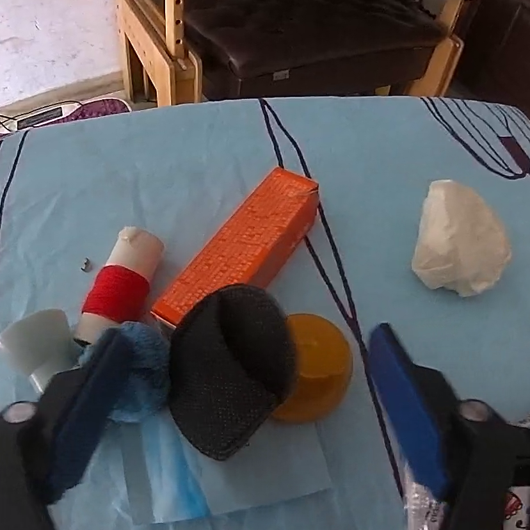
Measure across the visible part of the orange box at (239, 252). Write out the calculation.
Real size ≈ 3.2 cm
Edge pixels: (216, 232), (271, 281)
Size in the image = √((271 − 216)² + (281 − 232)²) = 74 px
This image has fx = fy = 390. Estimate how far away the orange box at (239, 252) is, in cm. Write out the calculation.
Depth = focal length × real size ÷ size in the image = 390 × 3.2 ÷ 74 = 16.9 cm
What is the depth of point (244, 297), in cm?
11.8
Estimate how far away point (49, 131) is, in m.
0.218
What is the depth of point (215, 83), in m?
0.923
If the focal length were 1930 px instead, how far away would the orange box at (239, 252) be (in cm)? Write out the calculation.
Depth = focal length × real size ÷ size in the image = 1930 × 3.2 ÷ 74 = 83.5 cm
